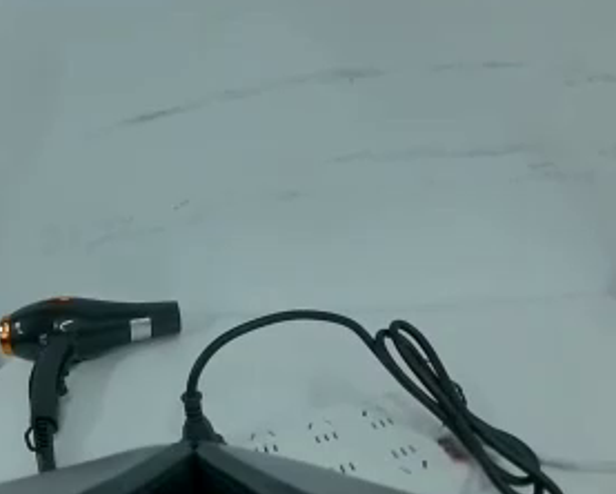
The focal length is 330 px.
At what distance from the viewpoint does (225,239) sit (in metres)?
0.458

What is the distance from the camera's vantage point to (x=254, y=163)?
43.6 cm

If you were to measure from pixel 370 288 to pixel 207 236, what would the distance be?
23.6 centimetres

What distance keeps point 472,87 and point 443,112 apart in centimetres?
5.2

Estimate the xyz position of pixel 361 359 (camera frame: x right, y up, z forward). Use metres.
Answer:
(0.060, -0.117, 0.354)

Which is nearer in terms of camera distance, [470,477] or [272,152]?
[470,477]

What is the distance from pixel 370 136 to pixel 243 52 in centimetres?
19.2

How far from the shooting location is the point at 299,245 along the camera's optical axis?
460 mm

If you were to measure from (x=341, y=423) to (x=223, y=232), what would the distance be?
308 millimetres

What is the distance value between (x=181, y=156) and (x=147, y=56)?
150 millimetres

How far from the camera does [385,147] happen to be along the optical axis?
1.426 feet

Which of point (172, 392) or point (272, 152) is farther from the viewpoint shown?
point (272, 152)

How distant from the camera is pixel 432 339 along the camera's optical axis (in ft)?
1.271

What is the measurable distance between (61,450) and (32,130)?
0.489 m

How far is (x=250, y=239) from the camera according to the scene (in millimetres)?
458

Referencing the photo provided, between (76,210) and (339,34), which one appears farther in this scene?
(76,210)

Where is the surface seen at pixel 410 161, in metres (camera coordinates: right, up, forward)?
(0.131, 0.108, 0.439)

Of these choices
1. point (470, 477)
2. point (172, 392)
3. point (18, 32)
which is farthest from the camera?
point (18, 32)

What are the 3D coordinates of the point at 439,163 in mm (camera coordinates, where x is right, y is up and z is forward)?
(169, 106, 439)

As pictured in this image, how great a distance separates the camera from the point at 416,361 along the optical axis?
0.222 m

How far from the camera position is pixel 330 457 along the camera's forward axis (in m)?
0.194

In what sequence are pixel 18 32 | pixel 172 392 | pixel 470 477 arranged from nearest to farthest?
1. pixel 470 477
2. pixel 172 392
3. pixel 18 32

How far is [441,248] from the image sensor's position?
462 mm
